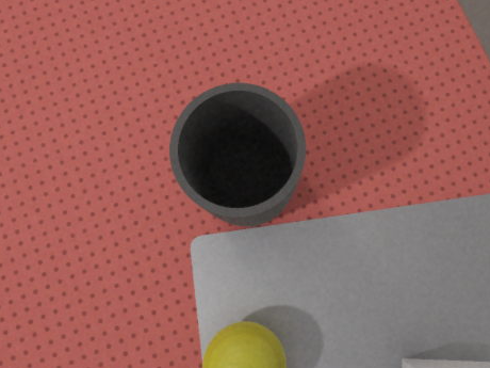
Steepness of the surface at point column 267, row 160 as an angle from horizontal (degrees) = 0 degrees
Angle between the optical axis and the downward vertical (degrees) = 8 degrees
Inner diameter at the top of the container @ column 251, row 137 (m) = 0.066 m
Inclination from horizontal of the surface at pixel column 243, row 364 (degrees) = 12 degrees
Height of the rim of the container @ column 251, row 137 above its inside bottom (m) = 0.124 m
